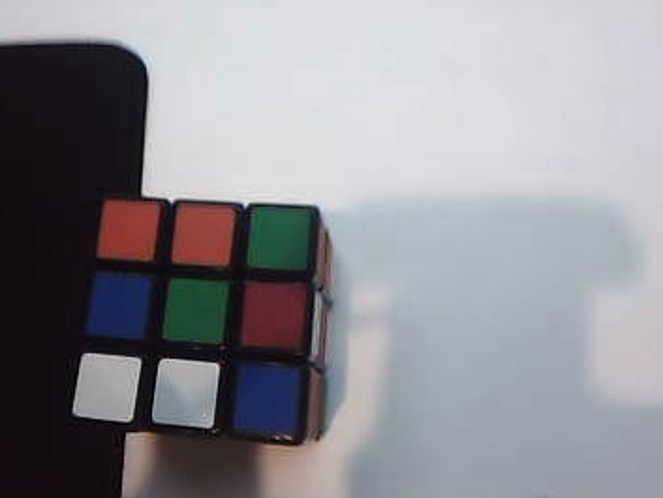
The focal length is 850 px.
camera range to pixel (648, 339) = 0.252 metres.
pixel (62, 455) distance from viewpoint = 0.254 metres.
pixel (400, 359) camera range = 0.256 metres.
